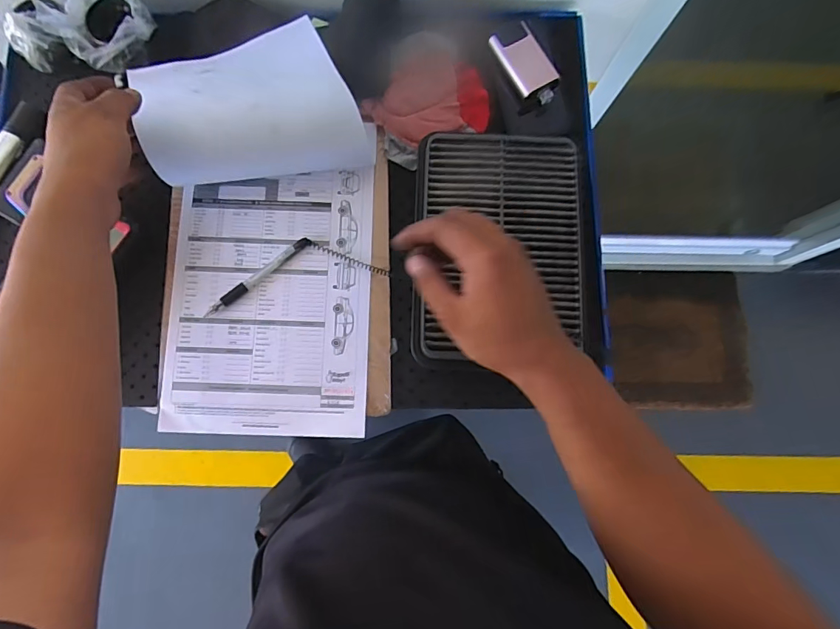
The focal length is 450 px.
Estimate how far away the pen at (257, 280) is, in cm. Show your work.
Edge pixels: (204, 316), (309, 239)
Physical span parallel to the image plane ≈ 14.0 cm
Apparent span = √((309 − 204)² + (316 − 239)²) = 130 px
Distance = focal length × physical span / apparent span = 450 × 14.0 / 130 = 48.5 cm
